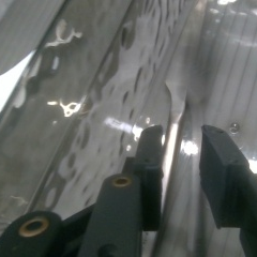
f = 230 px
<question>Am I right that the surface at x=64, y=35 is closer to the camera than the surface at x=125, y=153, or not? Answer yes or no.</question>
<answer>yes</answer>
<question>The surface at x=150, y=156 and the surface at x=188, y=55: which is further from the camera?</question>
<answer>the surface at x=188, y=55</answer>
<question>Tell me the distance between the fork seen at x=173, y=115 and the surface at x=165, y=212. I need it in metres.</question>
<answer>0.073 m</answer>
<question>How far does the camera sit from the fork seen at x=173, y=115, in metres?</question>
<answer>0.181 m</answer>
